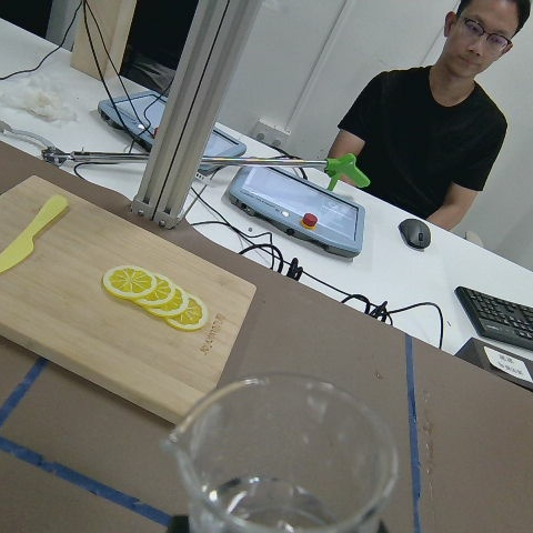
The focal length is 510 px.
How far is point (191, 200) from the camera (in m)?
1.013
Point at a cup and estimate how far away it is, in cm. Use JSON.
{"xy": [280, 452], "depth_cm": 16.1}
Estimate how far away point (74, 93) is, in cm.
118.0
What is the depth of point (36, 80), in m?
1.101
